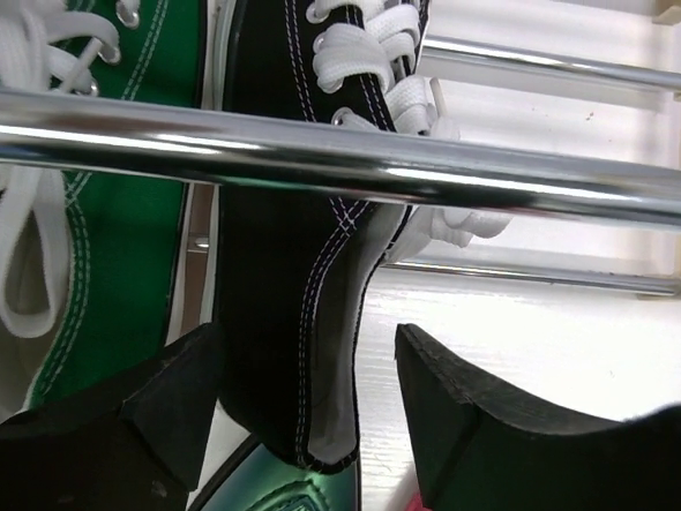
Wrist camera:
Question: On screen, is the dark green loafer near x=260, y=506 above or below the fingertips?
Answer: below

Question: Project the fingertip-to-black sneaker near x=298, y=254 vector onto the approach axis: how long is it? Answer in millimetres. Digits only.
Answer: 26

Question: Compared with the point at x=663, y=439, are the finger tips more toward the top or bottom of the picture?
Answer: top

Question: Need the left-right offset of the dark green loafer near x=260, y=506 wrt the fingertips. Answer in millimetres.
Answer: 23 to the left

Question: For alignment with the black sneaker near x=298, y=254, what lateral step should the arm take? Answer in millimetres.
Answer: 4 to the left

